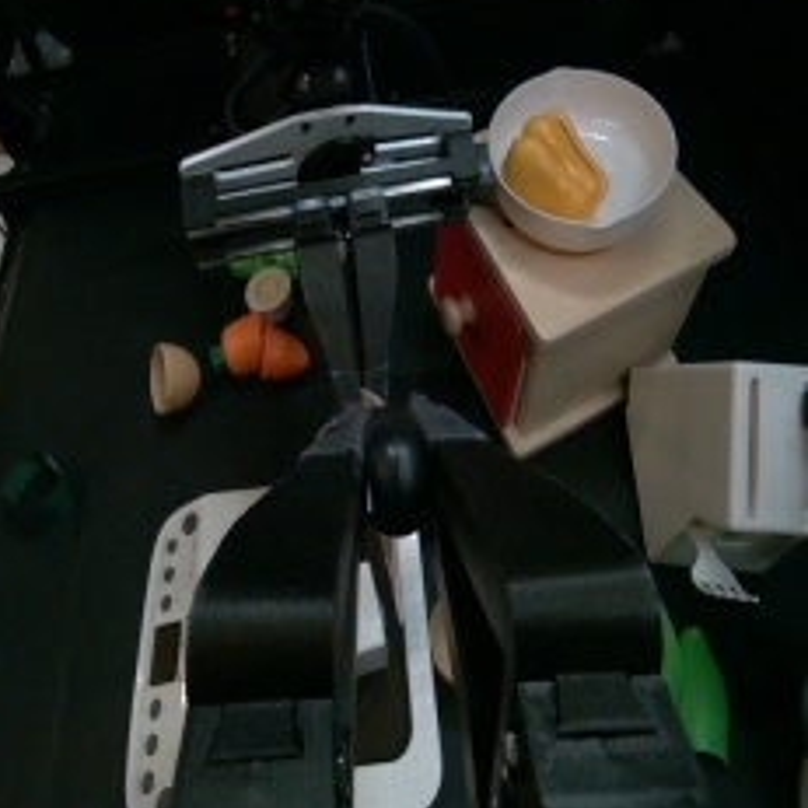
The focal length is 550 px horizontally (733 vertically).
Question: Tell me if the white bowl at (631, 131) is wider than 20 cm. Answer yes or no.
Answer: no

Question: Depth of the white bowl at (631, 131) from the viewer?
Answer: It's 36.7 cm away.

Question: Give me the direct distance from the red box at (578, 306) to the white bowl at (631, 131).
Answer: 10.9 cm

